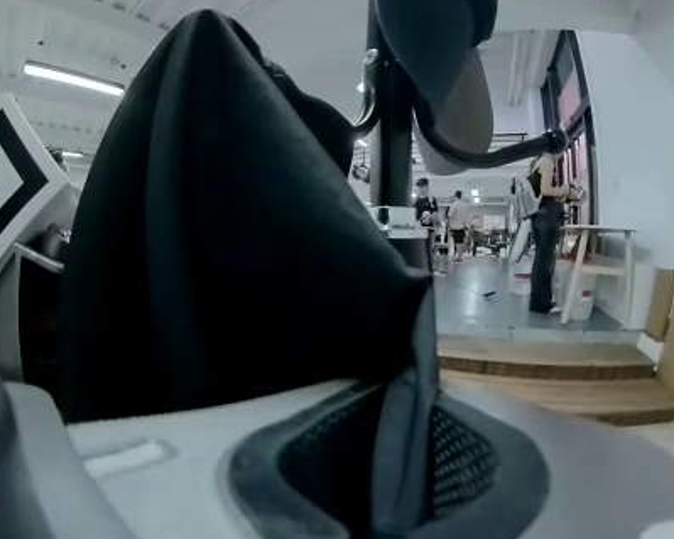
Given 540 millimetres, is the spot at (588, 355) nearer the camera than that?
Nope.
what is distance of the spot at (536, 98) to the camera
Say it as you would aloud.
Three thousand five hundred ninety-three millimetres.
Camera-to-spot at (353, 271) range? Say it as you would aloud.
One hundred eleven millimetres.
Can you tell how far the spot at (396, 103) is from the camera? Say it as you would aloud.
One hundred forty-six millimetres.
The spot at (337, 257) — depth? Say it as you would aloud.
One hundred twelve millimetres.
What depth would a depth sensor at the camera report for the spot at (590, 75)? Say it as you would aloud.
One thousand four hundred seventy-seven millimetres.
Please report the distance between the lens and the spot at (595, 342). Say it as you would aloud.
One thousand two hundred six millimetres.
